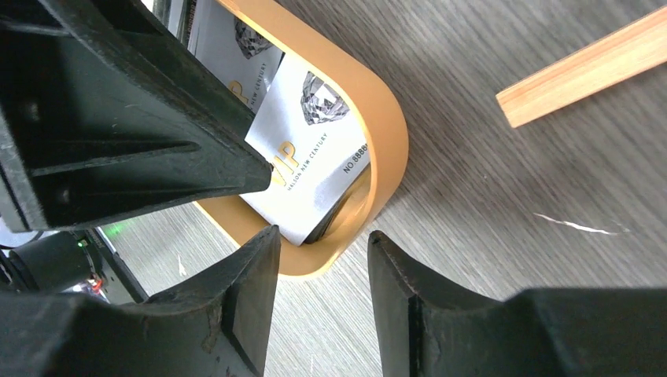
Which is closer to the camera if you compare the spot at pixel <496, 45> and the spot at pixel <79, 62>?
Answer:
the spot at pixel <79, 62>
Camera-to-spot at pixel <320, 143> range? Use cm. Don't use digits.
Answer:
fifteen centimetres
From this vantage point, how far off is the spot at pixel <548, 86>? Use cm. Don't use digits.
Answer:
ten centimetres
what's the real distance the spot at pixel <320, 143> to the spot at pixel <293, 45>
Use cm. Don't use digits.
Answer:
four centimetres
